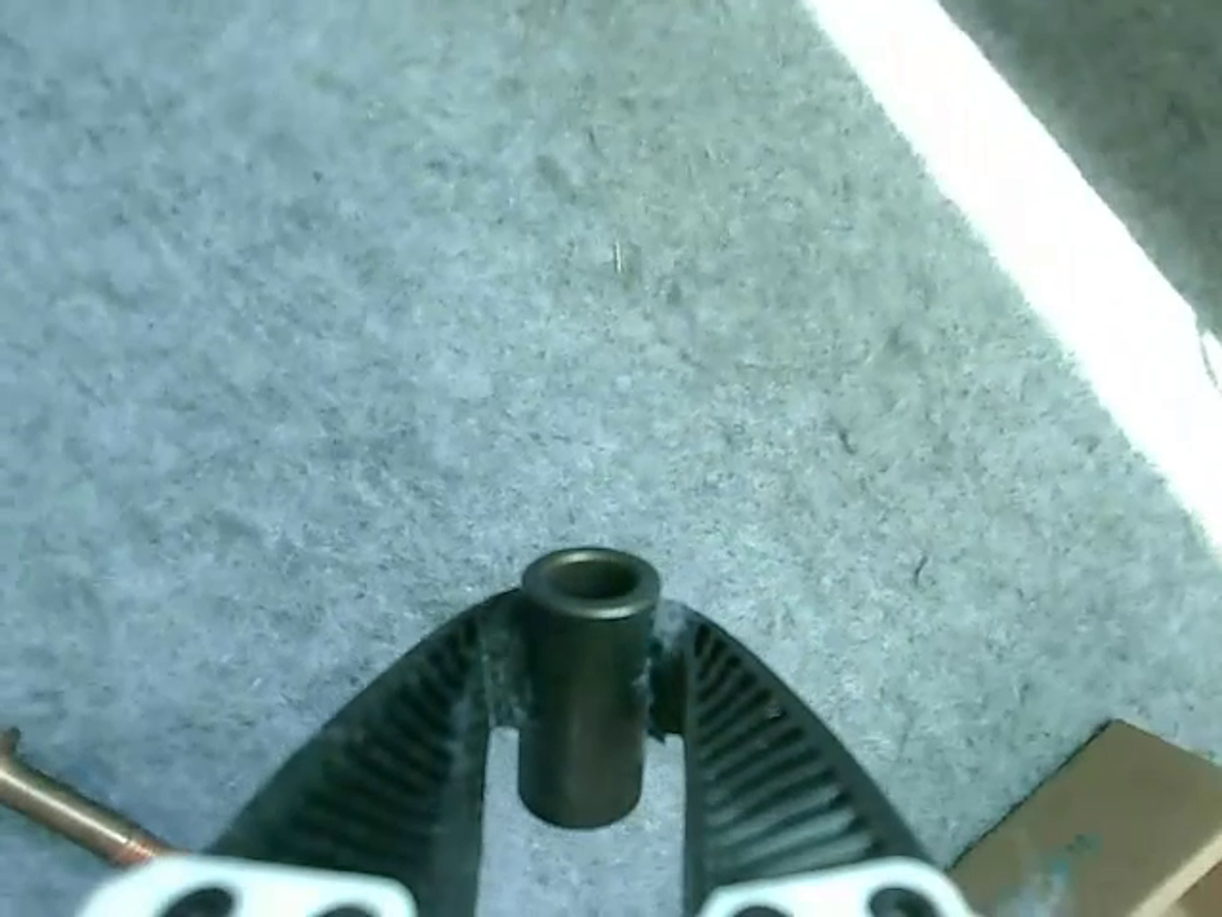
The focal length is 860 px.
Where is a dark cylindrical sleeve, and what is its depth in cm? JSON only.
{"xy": [589, 690], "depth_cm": 11.4}
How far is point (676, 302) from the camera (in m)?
0.228
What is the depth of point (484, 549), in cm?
22.3
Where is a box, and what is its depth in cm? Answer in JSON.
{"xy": [1117, 831], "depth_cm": 21.2}
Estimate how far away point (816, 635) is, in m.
0.235
